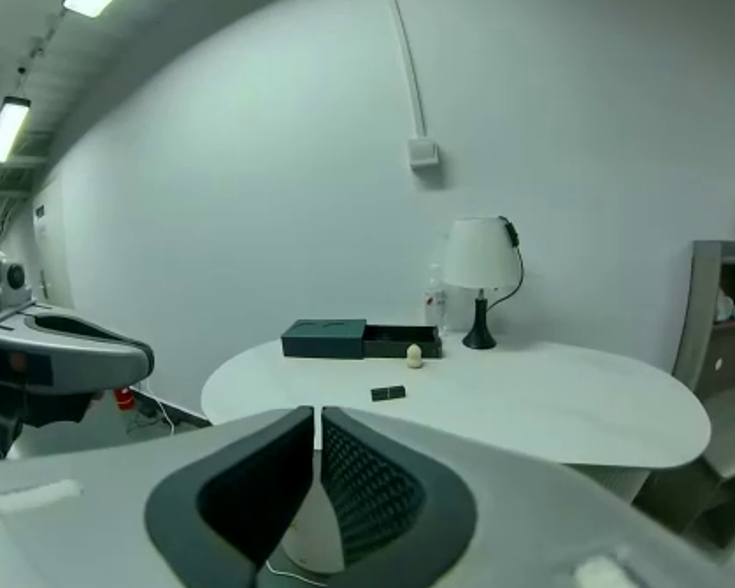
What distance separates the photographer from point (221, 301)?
1087 mm

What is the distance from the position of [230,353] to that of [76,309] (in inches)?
82.69

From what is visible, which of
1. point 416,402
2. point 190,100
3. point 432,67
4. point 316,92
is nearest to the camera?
point 416,402

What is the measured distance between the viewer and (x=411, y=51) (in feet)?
2.265

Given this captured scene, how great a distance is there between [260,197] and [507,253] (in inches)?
33.89

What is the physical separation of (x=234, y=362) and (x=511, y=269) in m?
0.805

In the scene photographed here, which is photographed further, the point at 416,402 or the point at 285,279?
the point at 285,279

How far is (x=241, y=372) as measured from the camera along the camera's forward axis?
0.660m

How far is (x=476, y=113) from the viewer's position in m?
0.710

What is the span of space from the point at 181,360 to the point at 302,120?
139.0 cm

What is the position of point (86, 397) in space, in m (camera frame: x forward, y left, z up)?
(0.114, 0.187, -0.076)

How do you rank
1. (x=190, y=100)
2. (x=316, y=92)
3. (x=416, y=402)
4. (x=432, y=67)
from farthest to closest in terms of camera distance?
(x=190, y=100)
(x=316, y=92)
(x=432, y=67)
(x=416, y=402)

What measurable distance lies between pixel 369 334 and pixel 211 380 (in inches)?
19.26

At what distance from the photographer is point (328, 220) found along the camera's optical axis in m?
0.894

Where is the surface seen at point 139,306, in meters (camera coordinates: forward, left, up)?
(1.270, 1.394, -0.093)

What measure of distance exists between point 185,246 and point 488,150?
1315 millimetres

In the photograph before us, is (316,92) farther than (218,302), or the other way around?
(218,302)

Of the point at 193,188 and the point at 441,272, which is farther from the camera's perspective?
the point at 193,188

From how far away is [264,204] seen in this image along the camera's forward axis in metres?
0.932

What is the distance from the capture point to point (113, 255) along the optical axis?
1248 millimetres

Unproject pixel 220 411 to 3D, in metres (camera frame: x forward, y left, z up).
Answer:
(0.486, 0.306, -0.258)

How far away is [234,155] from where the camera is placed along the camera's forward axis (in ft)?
2.979

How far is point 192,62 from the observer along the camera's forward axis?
2.738 feet
